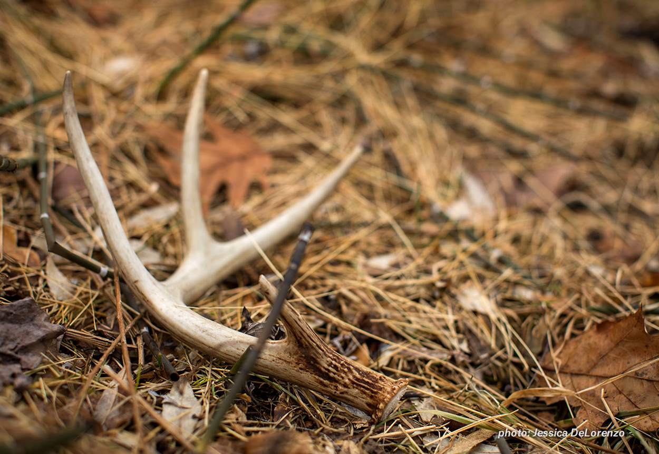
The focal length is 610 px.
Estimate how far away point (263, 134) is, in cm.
66.3
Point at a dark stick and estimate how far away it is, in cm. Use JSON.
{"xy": [261, 339], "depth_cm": 32.0}
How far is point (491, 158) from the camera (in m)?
0.72
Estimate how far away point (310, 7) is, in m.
0.80
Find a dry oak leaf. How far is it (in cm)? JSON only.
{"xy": [216, 160], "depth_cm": 57.9}
